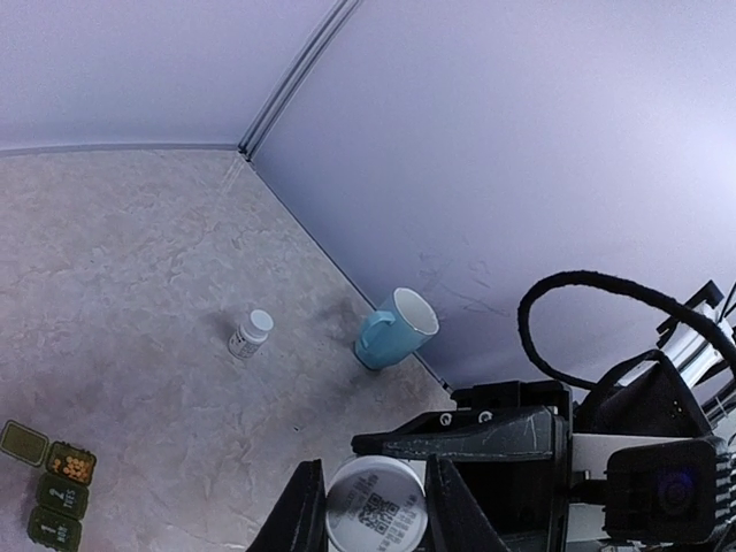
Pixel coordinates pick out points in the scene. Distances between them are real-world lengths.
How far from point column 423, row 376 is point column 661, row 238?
roughly 46.2cm
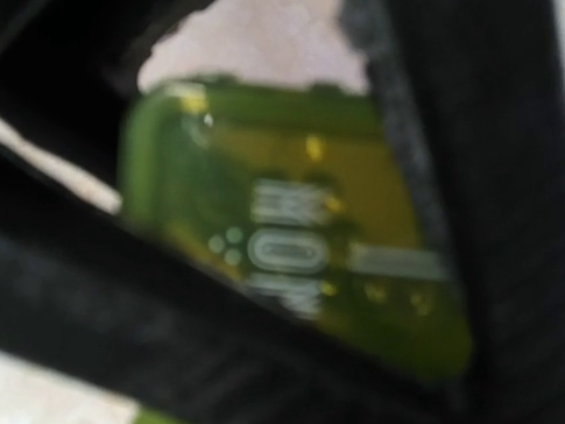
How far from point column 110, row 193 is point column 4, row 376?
roughly 8.5cm
